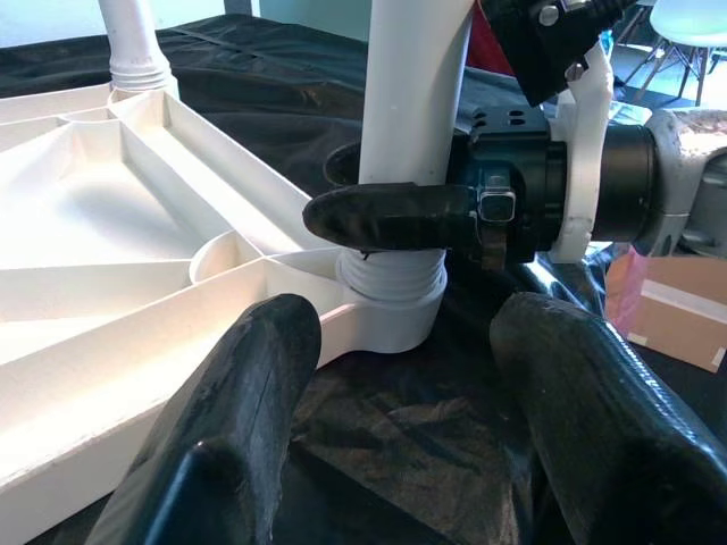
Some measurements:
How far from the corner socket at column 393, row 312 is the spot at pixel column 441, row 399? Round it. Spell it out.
Four centimetres
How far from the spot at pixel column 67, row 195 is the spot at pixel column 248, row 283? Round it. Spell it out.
Sixteen centimetres
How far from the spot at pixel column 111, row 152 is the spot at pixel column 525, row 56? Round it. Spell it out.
Twenty-eight centimetres
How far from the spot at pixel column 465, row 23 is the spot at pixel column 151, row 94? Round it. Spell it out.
Twenty-nine centimetres
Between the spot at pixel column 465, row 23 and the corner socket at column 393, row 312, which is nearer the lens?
The spot at pixel column 465, row 23
